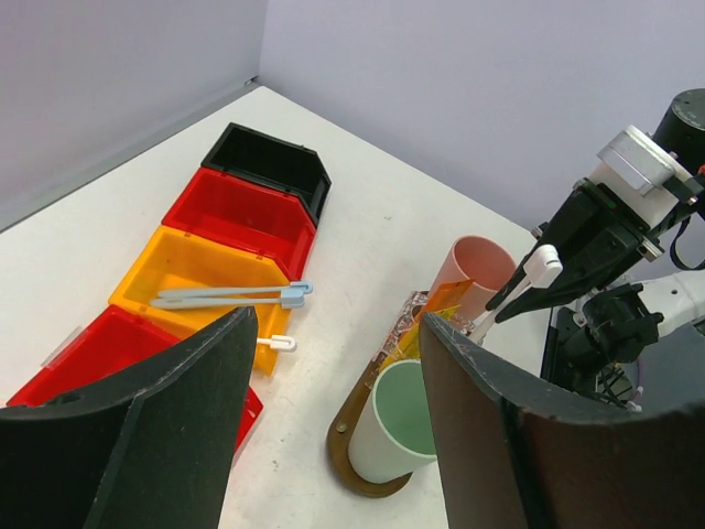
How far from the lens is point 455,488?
0.320ft

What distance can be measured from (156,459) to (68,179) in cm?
67.5

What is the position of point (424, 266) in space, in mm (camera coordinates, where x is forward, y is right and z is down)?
(707, 121, -5)

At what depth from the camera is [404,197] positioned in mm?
809

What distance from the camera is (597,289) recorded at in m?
0.39

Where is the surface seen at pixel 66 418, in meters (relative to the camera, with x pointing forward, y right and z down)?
(0.054, -0.036, 0.019)

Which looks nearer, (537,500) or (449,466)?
(537,500)

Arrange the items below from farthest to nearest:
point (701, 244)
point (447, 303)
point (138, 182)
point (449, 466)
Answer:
1. point (701, 244)
2. point (138, 182)
3. point (447, 303)
4. point (449, 466)

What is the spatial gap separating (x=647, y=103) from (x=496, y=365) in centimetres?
78.8

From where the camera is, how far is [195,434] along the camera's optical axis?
0.10 m

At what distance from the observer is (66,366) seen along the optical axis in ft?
1.27

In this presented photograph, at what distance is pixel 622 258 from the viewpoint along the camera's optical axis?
325 millimetres

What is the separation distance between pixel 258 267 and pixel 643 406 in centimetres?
61.2

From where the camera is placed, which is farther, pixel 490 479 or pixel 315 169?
pixel 315 169

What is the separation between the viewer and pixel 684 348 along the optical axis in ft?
2.52

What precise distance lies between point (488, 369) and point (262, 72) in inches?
38.95

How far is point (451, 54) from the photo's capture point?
762 millimetres
